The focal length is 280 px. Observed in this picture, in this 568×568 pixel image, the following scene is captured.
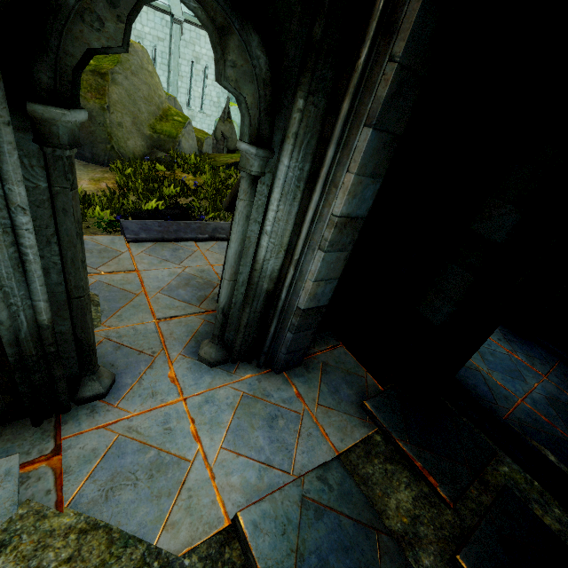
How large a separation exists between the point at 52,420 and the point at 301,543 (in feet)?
6.82

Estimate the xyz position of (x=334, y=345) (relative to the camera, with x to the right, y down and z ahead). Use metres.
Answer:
(0.68, 0.84, 3.86)

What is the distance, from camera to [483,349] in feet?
16.2

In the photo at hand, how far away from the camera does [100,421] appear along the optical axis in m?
2.34

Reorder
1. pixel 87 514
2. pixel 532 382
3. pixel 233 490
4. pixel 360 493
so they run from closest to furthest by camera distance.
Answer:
pixel 87 514 < pixel 233 490 < pixel 360 493 < pixel 532 382

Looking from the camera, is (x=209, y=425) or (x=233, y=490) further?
(x=209, y=425)

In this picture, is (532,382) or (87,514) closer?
(87,514)

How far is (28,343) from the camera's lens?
1809 mm

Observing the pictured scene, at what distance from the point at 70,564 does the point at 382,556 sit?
2023 mm

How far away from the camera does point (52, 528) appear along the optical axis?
5.67 ft

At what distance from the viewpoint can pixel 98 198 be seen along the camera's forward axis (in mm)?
5695

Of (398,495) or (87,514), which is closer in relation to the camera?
(87,514)

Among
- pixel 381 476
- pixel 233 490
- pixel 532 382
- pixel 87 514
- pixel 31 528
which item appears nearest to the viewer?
pixel 31 528

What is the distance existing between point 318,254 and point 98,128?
9.33 metres

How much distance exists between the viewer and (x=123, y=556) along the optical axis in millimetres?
1716

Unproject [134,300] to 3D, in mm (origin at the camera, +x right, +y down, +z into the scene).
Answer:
(-1892, 208, 3594)

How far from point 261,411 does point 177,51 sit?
24129 millimetres

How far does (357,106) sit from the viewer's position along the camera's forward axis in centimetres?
188

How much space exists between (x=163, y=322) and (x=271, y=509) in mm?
2265

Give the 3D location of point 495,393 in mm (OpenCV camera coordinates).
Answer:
(3005, 1556, 4031)

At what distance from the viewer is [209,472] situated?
2.24 m

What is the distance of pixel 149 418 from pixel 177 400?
269 millimetres

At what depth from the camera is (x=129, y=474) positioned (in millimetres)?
2098
